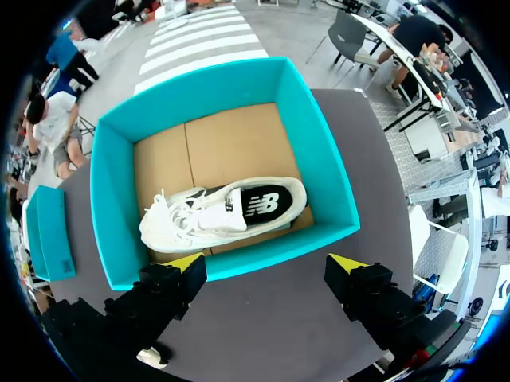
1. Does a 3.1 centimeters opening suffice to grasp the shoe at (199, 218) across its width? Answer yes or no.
no
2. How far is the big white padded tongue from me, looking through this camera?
~20.3 centimeters
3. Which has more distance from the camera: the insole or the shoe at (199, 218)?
the insole
